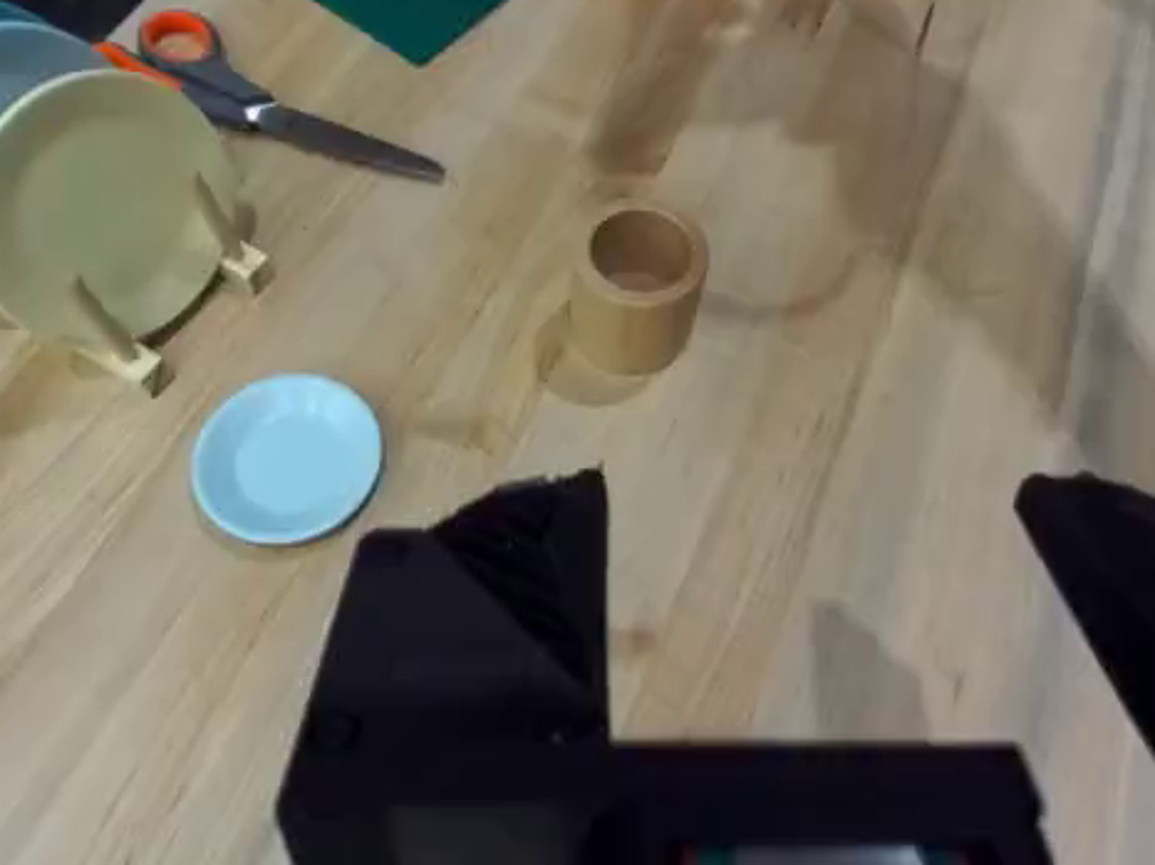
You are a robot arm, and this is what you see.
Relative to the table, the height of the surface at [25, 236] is 3 inches.
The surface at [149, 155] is 3 inches above the table.
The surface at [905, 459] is 0 inches above the table.
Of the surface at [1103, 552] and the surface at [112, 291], the surface at [112, 291] is lower.
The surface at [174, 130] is 3 inches above the table.
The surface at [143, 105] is 4 inches above the table.
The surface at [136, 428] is 0 inches above the table.
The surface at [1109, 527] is 10 inches above the table.
